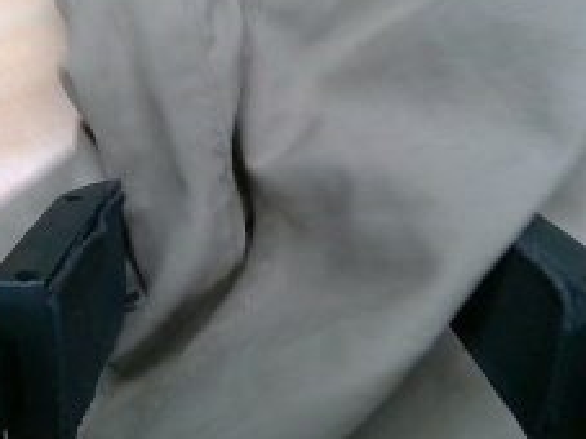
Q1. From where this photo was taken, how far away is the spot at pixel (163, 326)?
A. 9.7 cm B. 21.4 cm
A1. A

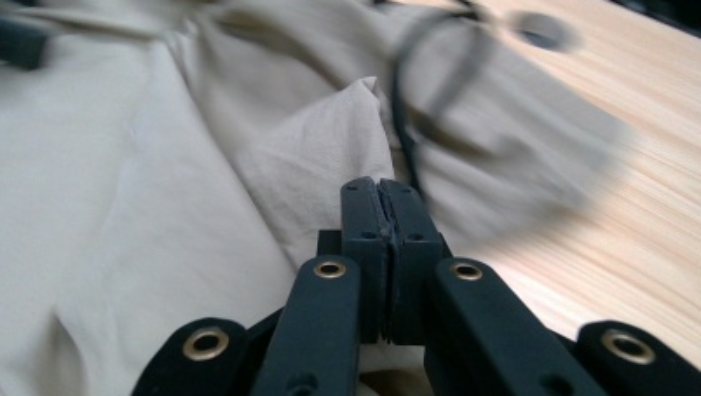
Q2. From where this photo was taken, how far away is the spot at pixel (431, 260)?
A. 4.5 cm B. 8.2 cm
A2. B

